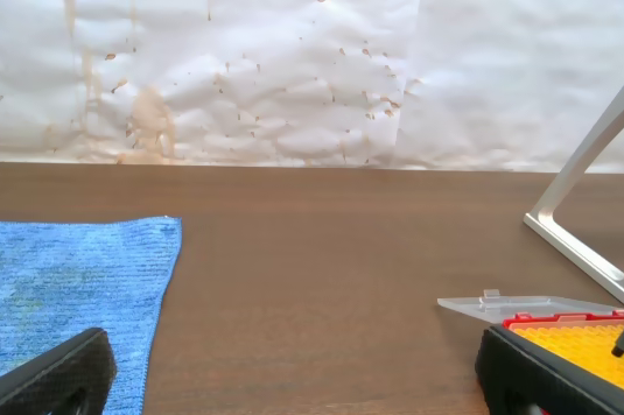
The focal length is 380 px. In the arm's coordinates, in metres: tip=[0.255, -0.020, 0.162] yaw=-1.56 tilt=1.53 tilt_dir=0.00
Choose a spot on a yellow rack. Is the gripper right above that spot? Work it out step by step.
Yellow rack: pixel (591, 351)
Where the gripper would land: below the image
Gap right in the image ≈ 0.239 m
Gap up in the image ≈ 0.146 m
Image right, in the arm's axes = (cos(yaw), sin(yaw)) = (cos(-1.56), sin(-1.56)) = (0.011, -1.000)
Image up, in the arm's axes = (-sin(yaw), cos(yaw)) = (1.000, 0.011)
Move = gap right × image right + gap up × image up = 0.239 × (0.011, -1.000) + 0.146 × (1.000, 0.011) = (0.149, -0.237) m
Goal = tip + move = (0.255, -0.020) + (0.149, -0.237) = (0.404, -0.257) m
Length of the move = √(0.149² + (-0.237)²) = 0.280 m
Lined up (within 0.02 m)? 0.280 ≥ 0.02, so no
